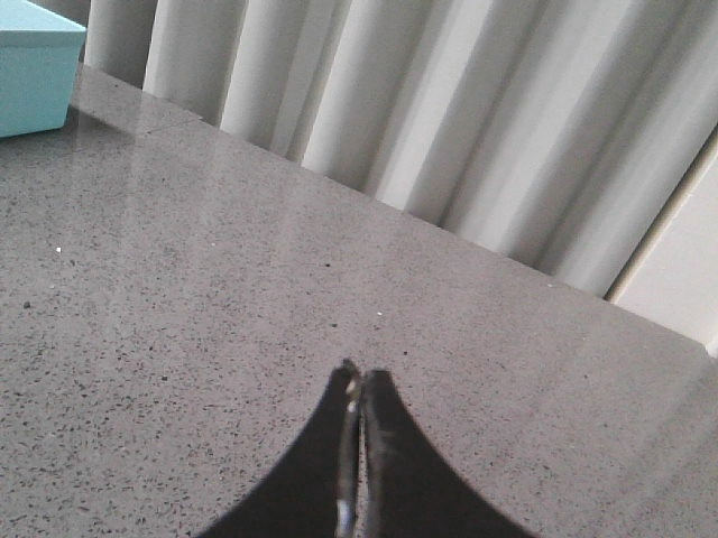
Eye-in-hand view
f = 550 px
pixel (123,47) distance from lens (inches) = 29.7
pixel (239,209) vs pixel (687,482) nearer camera = pixel (687,482)
pixel (178,256) camera depth (inches) = 17.3
depth of pixel (249,333) (inches) = 15.3
